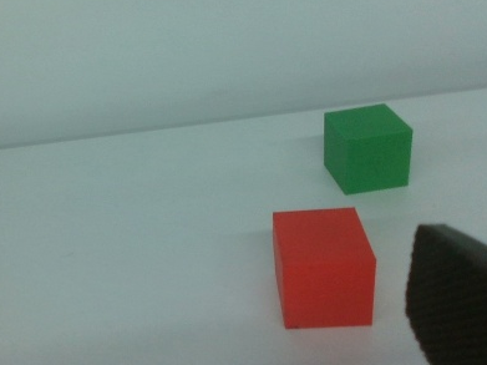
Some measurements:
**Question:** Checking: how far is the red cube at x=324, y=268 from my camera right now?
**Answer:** In this image, the depth of the red cube at x=324, y=268 is roughly 304 millimetres.

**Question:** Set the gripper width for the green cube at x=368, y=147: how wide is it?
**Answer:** A grasp on the green cube at x=368, y=147 requires a jaw opening of about 70 millimetres.

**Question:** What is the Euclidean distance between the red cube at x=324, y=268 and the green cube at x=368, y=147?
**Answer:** The Euclidean distance from the red cube at x=324, y=268 to the green cube at x=368, y=147 measures 151 millimetres.

